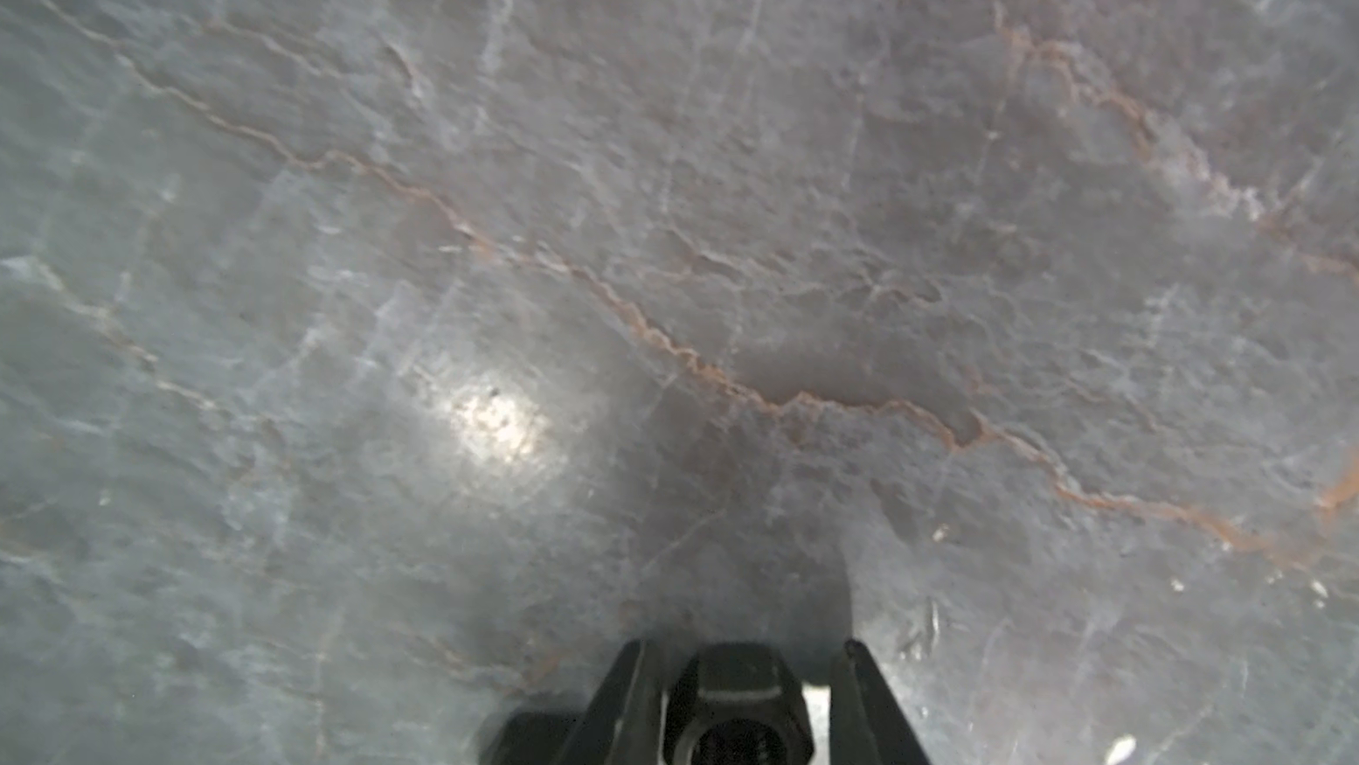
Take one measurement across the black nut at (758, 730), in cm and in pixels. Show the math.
Real size ≈ 2.2 cm
Endpoints: (665, 730), (809, 730)
Apparent size = 809 − 665 = 144 px
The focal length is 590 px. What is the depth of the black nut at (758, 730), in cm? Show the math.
Depth = focal length × real size ÷ apparent size = 590 × 2.2 ÷ 144 = 9.0 cm
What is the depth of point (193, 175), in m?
0.08
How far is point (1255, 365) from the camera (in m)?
0.09
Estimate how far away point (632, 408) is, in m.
0.09
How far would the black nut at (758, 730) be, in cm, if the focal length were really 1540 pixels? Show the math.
Depth = focal length × real size ÷ apparent size = 1540 × 2.2 ÷ 144 = 23.5 cm
